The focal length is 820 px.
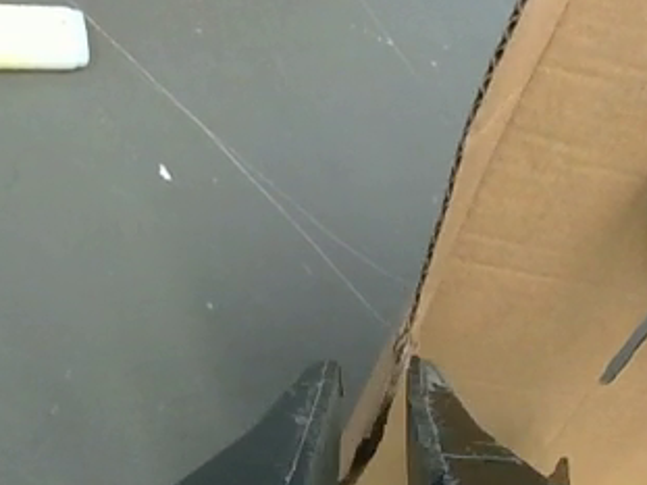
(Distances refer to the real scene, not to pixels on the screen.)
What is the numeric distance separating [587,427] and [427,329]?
0.062 metres

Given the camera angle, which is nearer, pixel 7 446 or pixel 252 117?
pixel 7 446

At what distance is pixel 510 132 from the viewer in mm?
167

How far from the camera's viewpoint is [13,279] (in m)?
0.247

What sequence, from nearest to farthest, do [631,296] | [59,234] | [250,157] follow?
[631,296] → [59,234] → [250,157]

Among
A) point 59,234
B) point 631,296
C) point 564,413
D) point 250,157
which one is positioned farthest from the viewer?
point 250,157

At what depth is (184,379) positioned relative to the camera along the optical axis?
245 millimetres

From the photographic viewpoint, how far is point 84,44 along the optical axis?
11.37 inches

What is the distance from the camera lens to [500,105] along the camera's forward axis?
0.161 m

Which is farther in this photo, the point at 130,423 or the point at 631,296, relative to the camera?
the point at 130,423

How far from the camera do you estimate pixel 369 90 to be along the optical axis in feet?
1.083

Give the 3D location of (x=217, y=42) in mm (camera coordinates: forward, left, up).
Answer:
(319, 41, 77)

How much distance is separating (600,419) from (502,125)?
0.325 ft

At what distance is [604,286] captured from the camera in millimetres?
194

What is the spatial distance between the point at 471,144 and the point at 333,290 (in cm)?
12.0

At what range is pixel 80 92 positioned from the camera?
289 mm

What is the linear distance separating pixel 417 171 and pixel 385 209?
2.4cm

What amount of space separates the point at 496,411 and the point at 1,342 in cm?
14.1

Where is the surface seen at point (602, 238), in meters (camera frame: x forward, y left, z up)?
(0.186, -0.065, 0.001)

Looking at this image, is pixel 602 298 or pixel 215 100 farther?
pixel 215 100

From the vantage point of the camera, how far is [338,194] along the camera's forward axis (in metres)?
0.298

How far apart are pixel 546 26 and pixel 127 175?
0.166 m

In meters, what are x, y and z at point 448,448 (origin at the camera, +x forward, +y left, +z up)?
(0.099, -0.016, -0.026)
